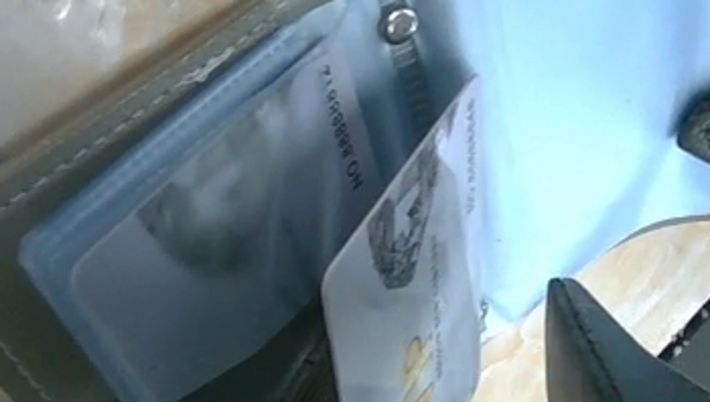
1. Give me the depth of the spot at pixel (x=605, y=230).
20.0 cm
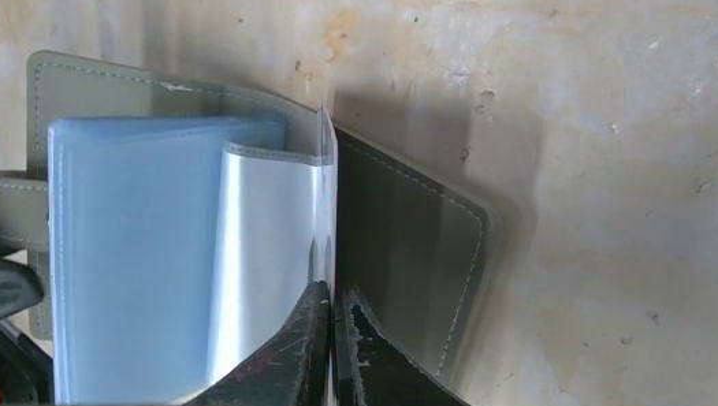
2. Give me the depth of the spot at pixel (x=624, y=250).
12.5 cm
